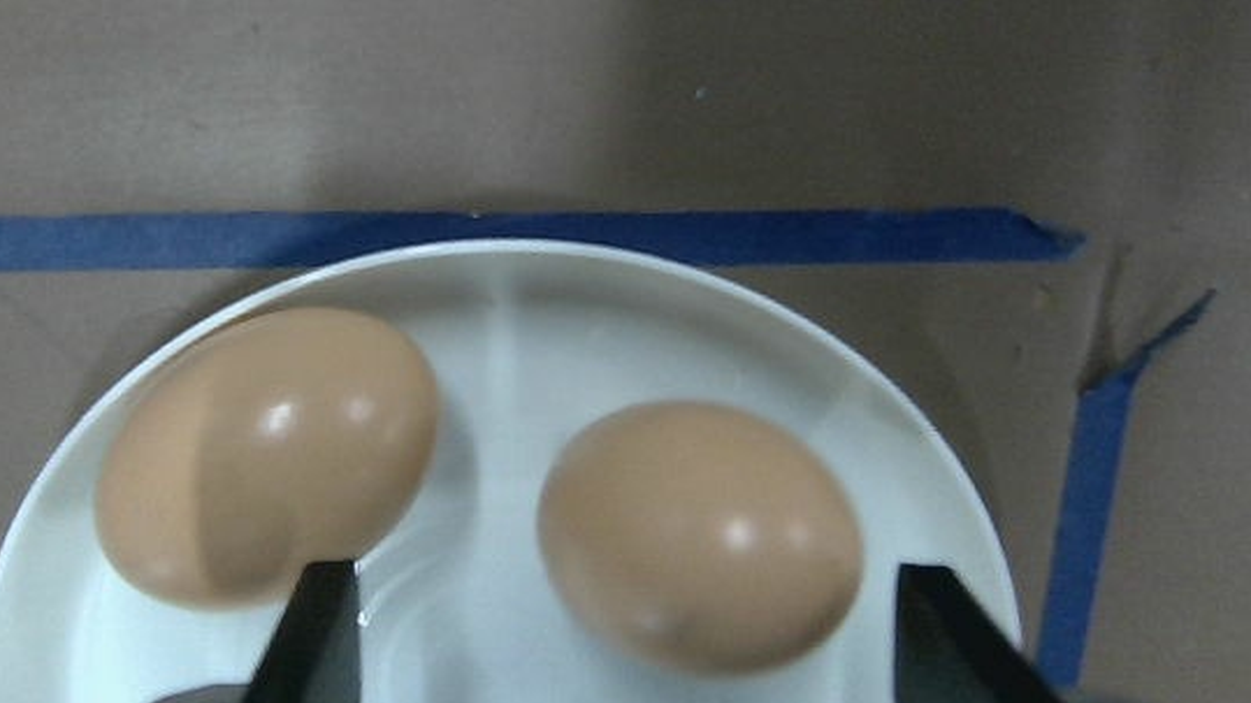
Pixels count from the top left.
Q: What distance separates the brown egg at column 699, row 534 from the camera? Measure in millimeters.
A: 160 millimeters
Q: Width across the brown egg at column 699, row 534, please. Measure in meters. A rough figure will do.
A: 0.05 meters
